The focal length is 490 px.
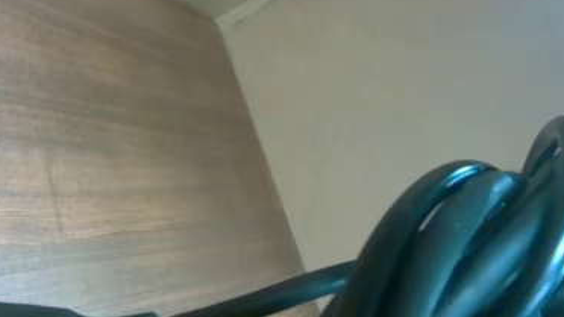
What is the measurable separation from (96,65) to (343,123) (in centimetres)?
42.2

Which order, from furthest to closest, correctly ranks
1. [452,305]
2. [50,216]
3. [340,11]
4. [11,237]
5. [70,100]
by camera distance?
[340,11], [70,100], [50,216], [11,237], [452,305]

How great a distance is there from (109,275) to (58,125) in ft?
0.57

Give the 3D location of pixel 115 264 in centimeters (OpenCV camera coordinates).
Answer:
(-18.0, 11.5, 52.7)

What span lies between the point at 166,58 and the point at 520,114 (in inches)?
21.62

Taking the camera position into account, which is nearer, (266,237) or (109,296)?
(109,296)

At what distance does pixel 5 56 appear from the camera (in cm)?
51.6

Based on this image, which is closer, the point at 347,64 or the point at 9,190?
the point at 9,190

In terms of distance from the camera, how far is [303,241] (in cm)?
89.5

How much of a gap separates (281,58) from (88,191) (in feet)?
1.63

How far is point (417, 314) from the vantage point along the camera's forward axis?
7.3 centimetres

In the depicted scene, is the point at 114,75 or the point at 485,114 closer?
the point at 114,75

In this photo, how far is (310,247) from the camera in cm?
89.0

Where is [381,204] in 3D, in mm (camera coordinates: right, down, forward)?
(169, 78, 836)

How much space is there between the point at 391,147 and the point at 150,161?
402mm

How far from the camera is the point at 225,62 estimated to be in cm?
94.8

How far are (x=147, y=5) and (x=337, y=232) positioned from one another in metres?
0.49

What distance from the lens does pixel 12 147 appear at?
48.0 cm

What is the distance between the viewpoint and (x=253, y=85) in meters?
0.95

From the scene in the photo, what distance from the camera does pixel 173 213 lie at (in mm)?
643

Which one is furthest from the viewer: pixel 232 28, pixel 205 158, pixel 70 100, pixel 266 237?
pixel 232 28

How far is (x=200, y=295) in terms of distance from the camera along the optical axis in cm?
62.4

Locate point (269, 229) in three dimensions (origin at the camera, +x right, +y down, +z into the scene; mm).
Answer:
(-22, 123, 839)
